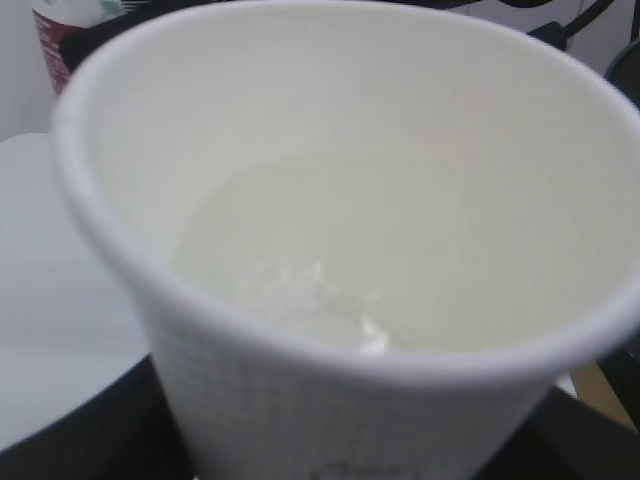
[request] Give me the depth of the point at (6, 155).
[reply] 0.545 m
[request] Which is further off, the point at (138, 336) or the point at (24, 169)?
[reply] The point at (24, 169)
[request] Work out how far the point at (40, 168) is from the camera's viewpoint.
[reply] 0.524 m
